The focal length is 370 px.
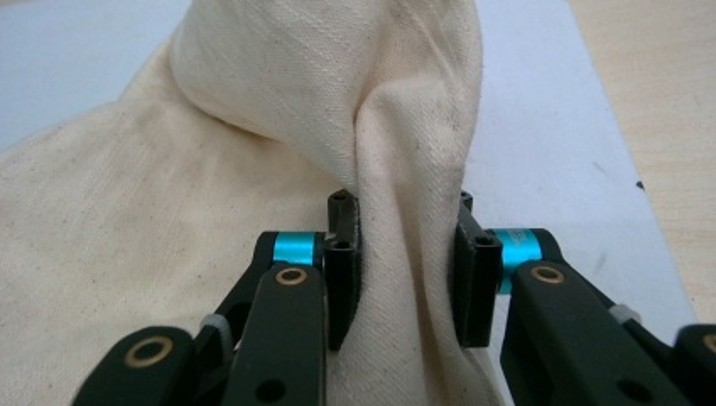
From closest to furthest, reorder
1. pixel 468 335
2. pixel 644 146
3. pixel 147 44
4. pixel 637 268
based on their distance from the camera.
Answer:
pixel 468 335 → pixel 637 268 → pixel 644 146 → pixel 147 44

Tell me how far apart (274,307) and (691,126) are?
0.732ft

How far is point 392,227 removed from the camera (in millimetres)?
93

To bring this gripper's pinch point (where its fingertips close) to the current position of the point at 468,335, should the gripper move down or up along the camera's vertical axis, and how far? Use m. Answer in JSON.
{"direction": "down", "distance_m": 0.024}

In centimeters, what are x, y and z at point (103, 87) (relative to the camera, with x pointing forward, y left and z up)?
(26.2, 18.3, 8.3)

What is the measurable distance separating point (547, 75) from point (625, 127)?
49 millimetres

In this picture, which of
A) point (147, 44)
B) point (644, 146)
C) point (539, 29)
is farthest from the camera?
point (147, 44)

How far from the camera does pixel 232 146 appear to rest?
0.646 feet

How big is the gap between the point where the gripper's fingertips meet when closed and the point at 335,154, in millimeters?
27

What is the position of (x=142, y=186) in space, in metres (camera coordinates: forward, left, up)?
(0.190, 0.112, 0.008)

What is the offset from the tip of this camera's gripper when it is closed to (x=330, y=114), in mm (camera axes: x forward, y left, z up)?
(2, 18, 34)

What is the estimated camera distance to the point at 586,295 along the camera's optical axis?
6.4 cm

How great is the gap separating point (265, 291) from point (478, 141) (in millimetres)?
138

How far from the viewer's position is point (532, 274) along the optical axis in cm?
7.0

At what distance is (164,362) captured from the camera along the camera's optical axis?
0.170 ft

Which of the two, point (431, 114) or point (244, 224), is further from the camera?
point (244, 224)

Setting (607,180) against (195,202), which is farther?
(195,202)

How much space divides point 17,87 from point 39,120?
6.3 cm

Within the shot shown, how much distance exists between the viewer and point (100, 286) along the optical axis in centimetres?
16.8

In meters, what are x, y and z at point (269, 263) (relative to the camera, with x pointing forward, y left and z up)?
(0.081, 0.020, -0.013)

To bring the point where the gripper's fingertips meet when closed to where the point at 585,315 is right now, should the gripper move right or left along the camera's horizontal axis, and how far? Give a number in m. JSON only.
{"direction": "right", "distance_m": 0.028}

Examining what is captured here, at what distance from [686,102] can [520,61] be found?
87 millimetres

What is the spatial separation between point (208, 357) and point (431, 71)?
9.3 centimetres

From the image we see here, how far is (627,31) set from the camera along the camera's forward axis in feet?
0.73

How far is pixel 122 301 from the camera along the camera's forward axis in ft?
0.54

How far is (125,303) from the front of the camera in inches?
6.41

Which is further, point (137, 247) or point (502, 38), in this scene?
point (502, 38)
